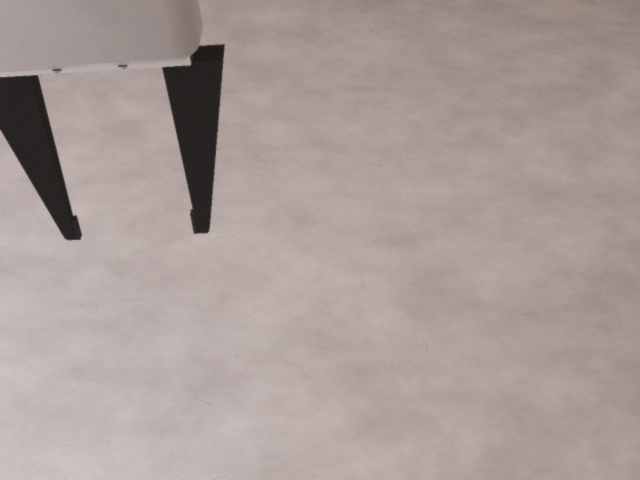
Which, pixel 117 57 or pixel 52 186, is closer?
pixel 117 57

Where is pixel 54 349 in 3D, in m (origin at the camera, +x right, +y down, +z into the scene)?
(-0.195, 0.080, 1.088)

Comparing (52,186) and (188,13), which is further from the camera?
(52,186)

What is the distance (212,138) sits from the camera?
0.785 m

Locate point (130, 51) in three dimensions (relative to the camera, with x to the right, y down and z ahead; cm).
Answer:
(-9.4, -9.4, 73.4)

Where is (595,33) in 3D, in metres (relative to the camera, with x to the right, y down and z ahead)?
(0.308, -0.231, 1.653)

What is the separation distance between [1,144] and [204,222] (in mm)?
600

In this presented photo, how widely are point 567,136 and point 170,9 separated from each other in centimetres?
77.0

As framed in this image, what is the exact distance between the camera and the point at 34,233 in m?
1.233

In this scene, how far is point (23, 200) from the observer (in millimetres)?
1282

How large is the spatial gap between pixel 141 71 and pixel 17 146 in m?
0.744

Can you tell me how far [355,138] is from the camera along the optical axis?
1406 mm

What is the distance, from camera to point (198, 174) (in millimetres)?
802

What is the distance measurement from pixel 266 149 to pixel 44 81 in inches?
10.58

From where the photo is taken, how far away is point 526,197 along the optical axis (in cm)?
131.3

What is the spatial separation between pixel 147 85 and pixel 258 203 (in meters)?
0.271

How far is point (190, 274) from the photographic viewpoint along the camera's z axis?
1.184m

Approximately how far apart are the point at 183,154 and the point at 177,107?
3.2 centimetres

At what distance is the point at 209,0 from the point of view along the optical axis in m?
1.706

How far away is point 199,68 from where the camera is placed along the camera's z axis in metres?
0.754
